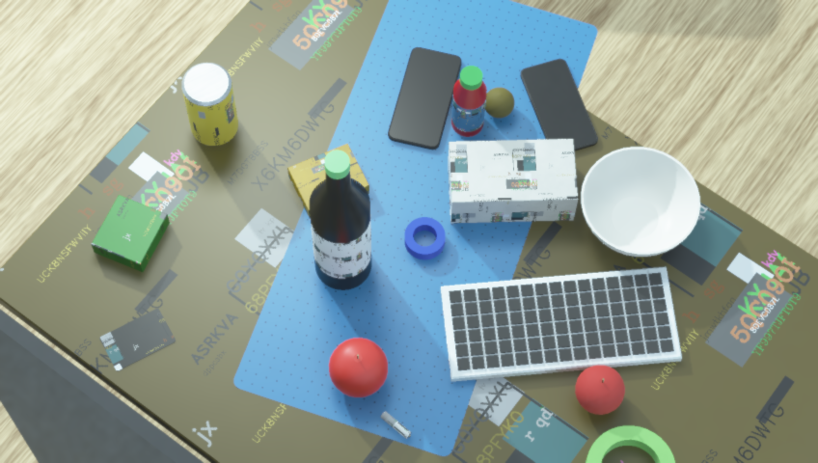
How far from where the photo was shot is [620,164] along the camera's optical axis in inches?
92.65

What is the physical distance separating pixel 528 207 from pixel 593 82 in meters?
1.055

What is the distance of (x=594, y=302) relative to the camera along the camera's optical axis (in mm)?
2291

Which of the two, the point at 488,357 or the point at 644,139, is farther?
the point at 644,139

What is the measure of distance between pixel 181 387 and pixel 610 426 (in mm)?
554

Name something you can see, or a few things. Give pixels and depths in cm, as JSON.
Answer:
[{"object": "can", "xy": [210, 103], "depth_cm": 228.9}, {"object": "phone", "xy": [424, 98], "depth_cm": 242.2}]

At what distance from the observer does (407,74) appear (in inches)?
95.99

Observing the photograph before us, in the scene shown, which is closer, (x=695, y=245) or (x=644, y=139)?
(x=695, y=245)

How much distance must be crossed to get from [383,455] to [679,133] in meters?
1.280

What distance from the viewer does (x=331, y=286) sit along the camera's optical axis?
7.572 feet

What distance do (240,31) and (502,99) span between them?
15.41 inches

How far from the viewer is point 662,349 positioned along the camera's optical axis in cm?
226.1

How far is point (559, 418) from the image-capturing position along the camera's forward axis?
7.344 feet

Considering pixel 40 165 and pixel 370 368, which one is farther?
pixel 40 165

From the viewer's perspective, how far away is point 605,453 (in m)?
2.207

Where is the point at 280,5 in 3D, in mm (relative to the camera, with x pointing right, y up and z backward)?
(-184, 324, -2494)

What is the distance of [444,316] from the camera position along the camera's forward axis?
2283mm

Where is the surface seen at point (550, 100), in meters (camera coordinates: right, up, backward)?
(0.196, 0.182, -2.423)
